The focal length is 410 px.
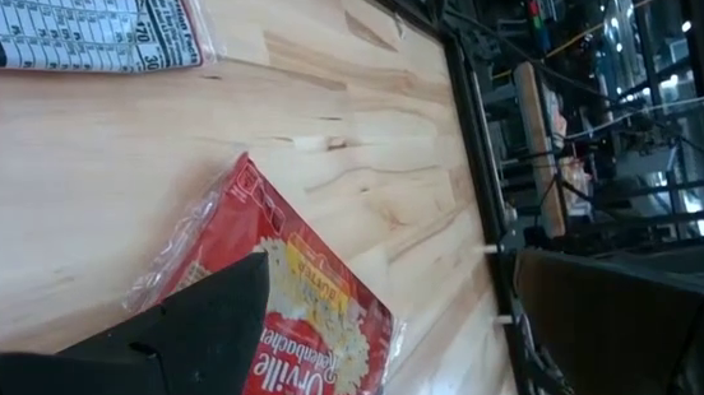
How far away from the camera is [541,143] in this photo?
178.2cm

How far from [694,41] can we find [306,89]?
4.799 meters

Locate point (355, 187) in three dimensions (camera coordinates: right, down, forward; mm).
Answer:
(2, -7, 324)

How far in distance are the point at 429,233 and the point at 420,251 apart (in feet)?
0.118

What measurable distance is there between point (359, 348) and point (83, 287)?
0.543 feet

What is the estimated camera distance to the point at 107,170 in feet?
0.527

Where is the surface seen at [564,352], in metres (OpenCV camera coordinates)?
(0.044, 0.032, 0.085)

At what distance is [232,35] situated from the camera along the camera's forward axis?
9.14 inches

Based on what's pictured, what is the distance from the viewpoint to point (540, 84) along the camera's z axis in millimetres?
1839

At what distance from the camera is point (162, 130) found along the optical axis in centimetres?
18.4

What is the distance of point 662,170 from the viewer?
105.55 inches

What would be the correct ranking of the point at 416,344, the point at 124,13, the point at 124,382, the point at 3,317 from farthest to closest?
1. the point at 416,344
2. the point at 124,13
3. the point at 3,317
4. the point at 124,382

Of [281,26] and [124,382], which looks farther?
[281,26]

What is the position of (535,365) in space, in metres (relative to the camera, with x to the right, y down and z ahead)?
(0.286, 0.262, 0.639)

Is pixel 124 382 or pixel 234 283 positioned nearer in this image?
pixel 124 382

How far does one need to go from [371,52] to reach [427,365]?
298 mm

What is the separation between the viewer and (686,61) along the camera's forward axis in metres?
3.698

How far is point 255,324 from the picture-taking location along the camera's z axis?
96 mm

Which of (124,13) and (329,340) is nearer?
(124,13)

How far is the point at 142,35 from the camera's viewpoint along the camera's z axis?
172 millimetres

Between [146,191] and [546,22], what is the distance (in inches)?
182.04

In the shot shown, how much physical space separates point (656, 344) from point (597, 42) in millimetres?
4825

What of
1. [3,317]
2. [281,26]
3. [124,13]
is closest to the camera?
[3,317]
